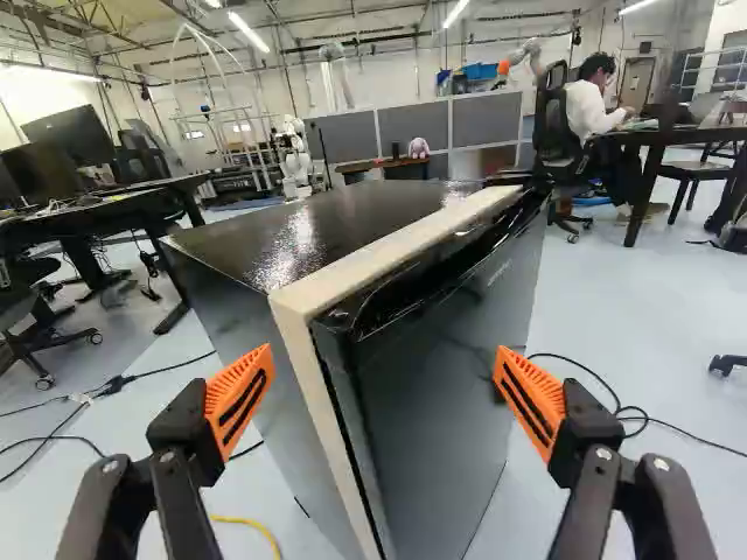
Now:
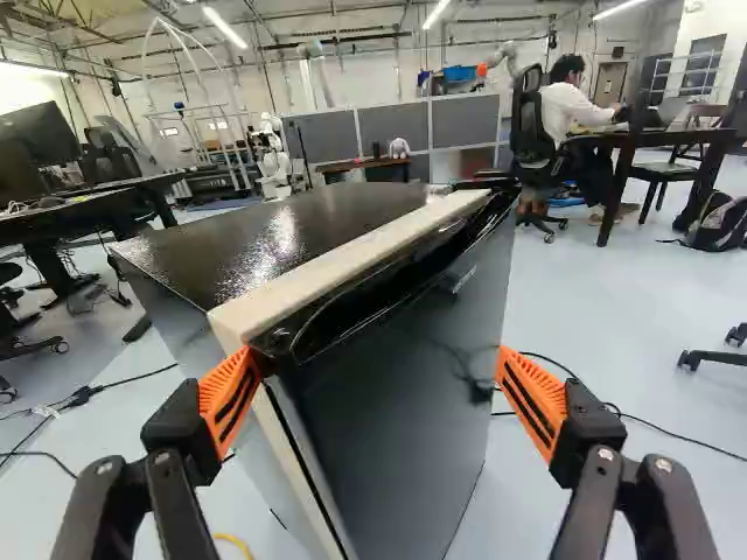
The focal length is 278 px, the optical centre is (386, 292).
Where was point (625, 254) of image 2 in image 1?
[653, 255]
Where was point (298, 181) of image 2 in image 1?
[318, 181]
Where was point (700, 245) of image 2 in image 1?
[734, 247]
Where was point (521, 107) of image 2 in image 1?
[545, 105]
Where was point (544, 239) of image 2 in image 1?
[567, 239]
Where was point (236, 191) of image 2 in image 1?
[258, 192]
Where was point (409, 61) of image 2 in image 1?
[428, 60]
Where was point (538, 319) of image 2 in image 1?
[561, 320]
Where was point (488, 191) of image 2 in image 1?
[519, 188]
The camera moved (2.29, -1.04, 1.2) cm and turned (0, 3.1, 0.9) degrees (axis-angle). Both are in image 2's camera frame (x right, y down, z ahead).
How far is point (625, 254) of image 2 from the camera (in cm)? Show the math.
In image 1: (653, 255)
Lens distortion: small
With the camera's turn undone = (653, 255) rotated by (0, -3.1, -0.9) degrees = (625, 253)
Shift in y = 253 - 254 = -1 px, too small to triangulate
Depth by eye ≈ 195.7 cm
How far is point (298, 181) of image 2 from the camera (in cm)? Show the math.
In image 1: (318, 181)
Lens distortion: small
With the camera's turn undone = (318, 181) rotated by (0, -3.1, -0.9) degrees = (300, 181)
Shift in x = 300 - 298 = 2 px, too small to triangulate
Depth by eye ≈ 310.8 cm
